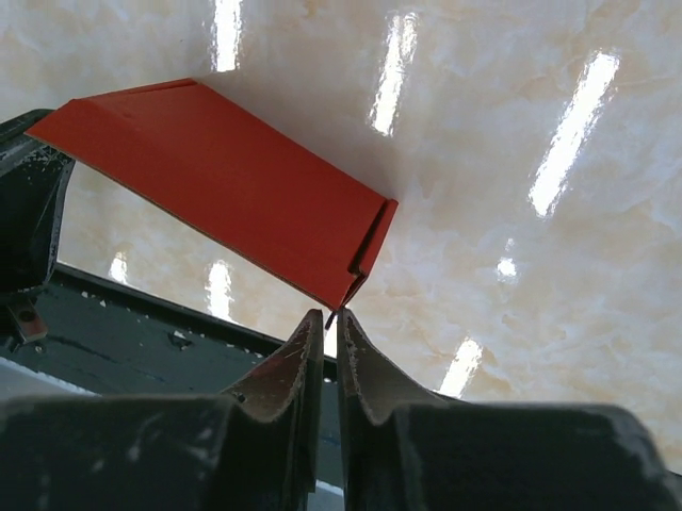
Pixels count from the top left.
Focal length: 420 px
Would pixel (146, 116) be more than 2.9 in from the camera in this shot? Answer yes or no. Yes.
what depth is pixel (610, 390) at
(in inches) 9.7
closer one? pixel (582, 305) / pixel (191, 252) pixel (582, 305)
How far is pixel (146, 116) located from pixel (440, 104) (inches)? 5.1
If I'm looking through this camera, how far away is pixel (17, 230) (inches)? 6.8
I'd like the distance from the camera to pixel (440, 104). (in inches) 7.8
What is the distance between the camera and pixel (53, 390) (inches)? 15.7
